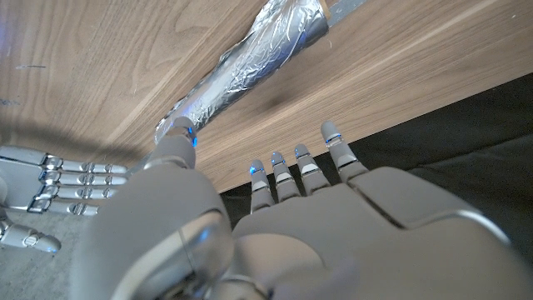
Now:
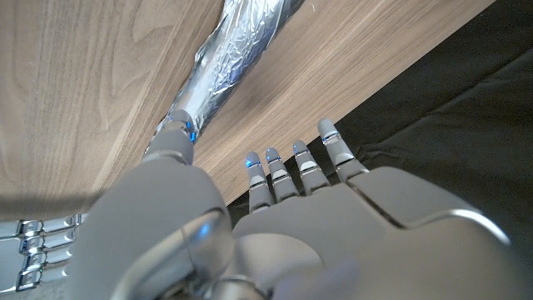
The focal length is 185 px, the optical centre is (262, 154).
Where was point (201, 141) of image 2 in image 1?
[208, 127]
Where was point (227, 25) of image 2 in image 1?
[252, 40]
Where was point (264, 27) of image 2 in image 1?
[280, 51]
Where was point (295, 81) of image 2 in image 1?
[303, 100]
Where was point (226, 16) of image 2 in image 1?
[252, 32]
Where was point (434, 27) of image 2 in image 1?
[442, 90]
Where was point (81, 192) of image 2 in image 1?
[97, 139]
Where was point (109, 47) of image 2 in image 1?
[154, 31]
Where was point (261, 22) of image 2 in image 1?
[279, 47]
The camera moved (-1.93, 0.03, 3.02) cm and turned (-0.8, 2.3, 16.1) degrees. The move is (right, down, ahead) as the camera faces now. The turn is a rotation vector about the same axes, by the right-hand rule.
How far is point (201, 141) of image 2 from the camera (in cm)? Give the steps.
Same point in image 1: (208, 127)
Lens distortion: small
Corrected for the turn = (208, 127) rotated by (0.8, -2.3, -16.1) degrees = (194, 141)
Disparity in x = 194 - 201 = -7 px, too small to triangulate
Depth by eye: about 31.9 cm
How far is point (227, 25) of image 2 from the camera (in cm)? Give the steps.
Same point in image 1: (252, 40)
Lens distortion: small, but non-square pixels can throw off triangulation
Depth by eye: about 17.0 cm
